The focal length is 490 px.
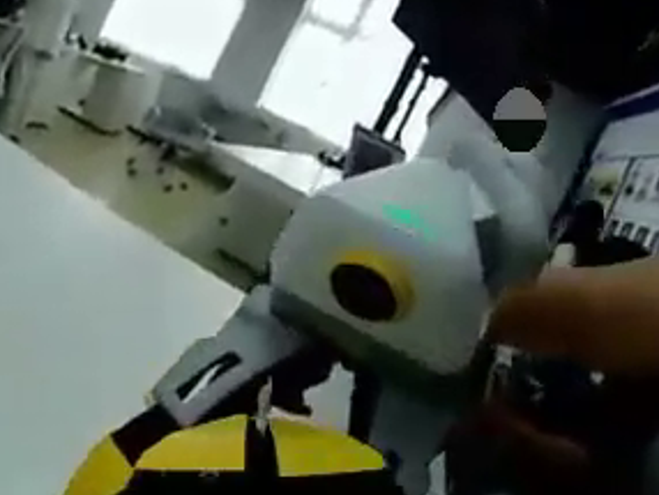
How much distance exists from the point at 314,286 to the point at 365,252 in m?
0.026

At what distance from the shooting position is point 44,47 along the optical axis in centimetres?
285.8

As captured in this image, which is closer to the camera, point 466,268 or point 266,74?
point 466,268

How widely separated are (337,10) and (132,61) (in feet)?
7.995

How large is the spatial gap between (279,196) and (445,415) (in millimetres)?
2096

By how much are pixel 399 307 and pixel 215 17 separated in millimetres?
5556

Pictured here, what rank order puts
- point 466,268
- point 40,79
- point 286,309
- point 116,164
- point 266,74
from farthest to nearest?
point 266,74
point 116,164
point 40,79
point 286,309
point 466,268

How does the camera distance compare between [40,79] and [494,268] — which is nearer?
[494,268]

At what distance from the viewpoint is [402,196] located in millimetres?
145

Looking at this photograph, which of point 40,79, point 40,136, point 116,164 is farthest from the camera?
point 116,164

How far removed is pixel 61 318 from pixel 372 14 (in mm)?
5055

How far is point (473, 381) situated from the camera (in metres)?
0.170

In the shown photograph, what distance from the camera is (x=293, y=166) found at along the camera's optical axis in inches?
118.39

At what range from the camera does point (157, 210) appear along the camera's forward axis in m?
3.441

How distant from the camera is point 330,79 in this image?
4.941 meters

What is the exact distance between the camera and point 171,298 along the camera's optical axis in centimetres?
69.1

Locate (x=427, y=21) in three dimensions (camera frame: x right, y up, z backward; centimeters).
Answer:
(17.4, 37.1, -74.7)

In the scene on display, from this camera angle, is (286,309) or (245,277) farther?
(245,277)

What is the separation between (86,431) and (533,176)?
405mm

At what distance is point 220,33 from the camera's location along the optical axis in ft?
16.177

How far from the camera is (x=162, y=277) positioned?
73.7cm

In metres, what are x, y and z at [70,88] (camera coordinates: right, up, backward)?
(-2.536, 1.537, -4.137)

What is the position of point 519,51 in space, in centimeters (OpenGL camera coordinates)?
(46.9, 44.9, -104.1)
